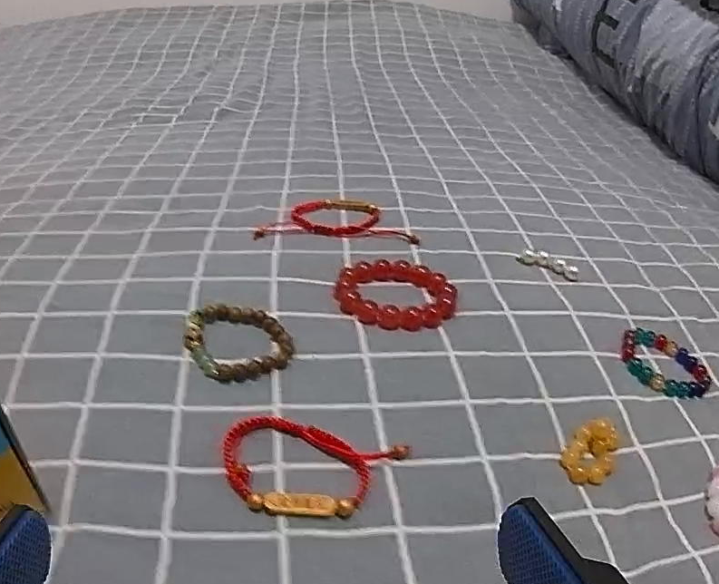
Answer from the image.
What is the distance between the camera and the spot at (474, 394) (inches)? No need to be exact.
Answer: Roughly 11 inches.
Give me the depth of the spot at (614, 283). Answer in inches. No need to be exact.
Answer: Estimated at 16 inches.
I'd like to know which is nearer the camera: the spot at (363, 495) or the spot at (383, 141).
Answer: The spot at (363, 495), I think.
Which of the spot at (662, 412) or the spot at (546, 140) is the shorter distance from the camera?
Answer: The spot at (662, 412) is in front.
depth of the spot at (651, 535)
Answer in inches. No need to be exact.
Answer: Close to 9 inches.
